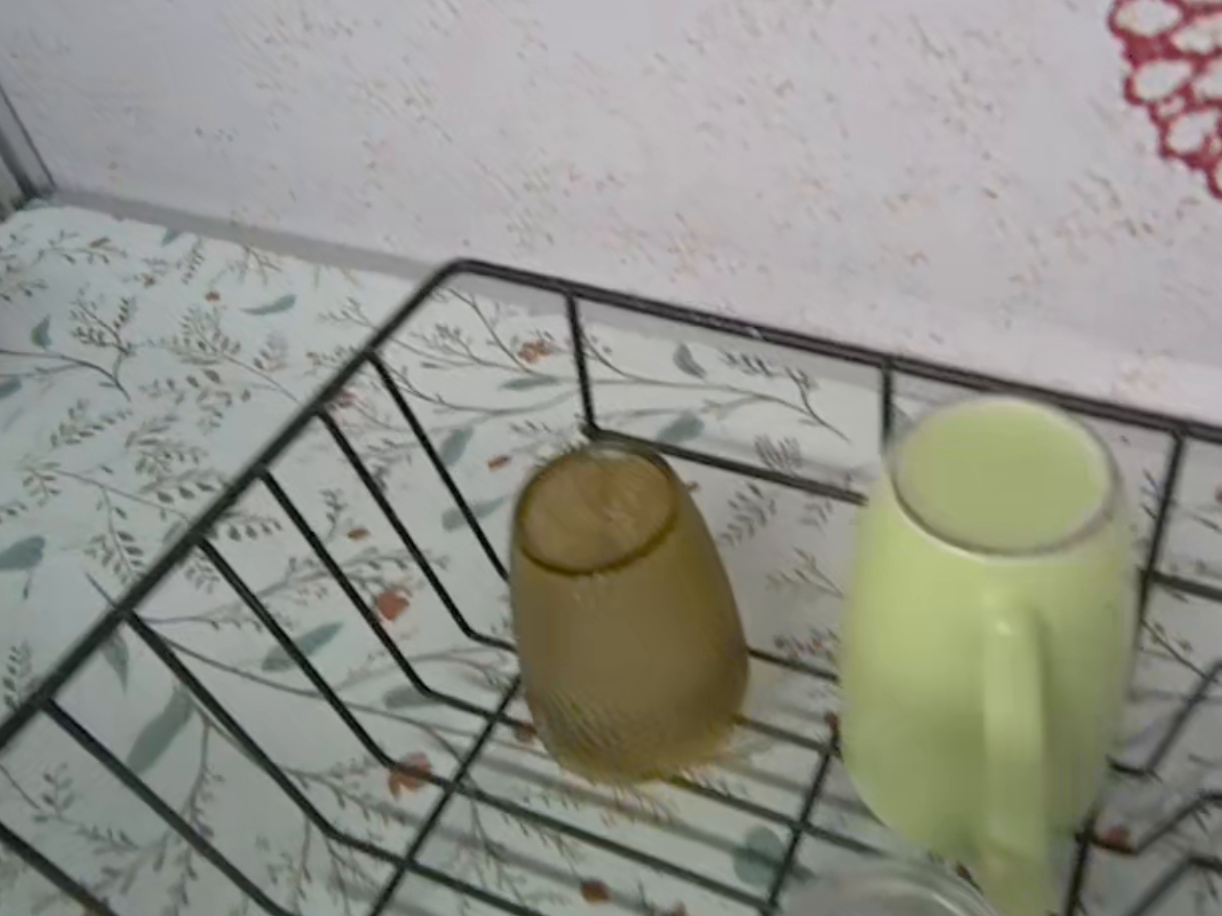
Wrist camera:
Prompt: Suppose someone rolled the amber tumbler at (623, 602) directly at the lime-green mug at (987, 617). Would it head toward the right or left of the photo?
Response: right

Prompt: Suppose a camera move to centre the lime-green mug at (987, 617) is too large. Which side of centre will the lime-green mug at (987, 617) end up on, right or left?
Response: left

